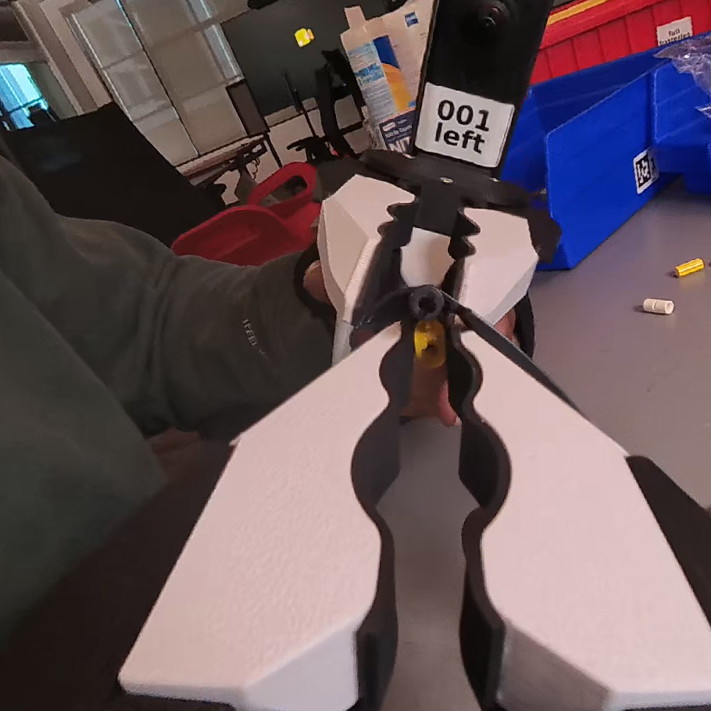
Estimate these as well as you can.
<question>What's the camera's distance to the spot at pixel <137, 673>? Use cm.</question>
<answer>6.6</answer>
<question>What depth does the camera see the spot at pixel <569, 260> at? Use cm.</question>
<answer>46.3</answer>
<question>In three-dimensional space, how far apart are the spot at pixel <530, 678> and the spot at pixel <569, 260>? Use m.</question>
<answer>0.436</answer>
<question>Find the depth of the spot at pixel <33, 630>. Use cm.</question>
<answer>7.2</answer>
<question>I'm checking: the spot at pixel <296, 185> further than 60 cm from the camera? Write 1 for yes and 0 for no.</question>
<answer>1</answer>
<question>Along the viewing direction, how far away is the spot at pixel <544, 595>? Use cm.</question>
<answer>6.9</answer>
